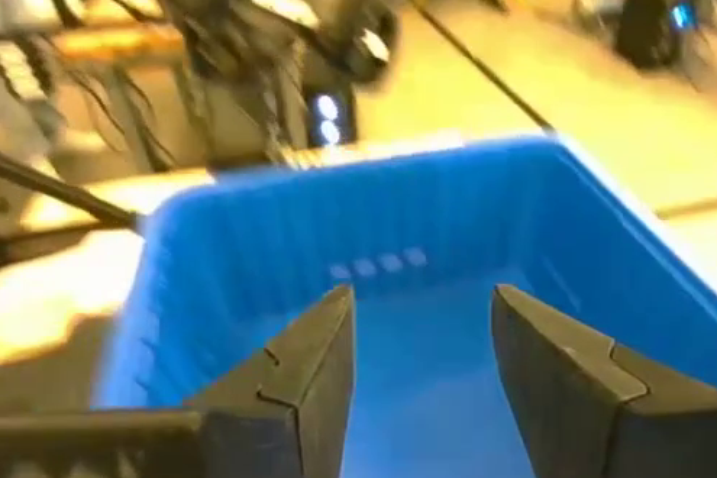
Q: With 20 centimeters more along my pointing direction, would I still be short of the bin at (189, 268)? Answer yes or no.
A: yes
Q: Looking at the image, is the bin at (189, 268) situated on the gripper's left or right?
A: left
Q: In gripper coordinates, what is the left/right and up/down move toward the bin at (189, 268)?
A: 20.5 centimeters left / 14.6 centimeters down
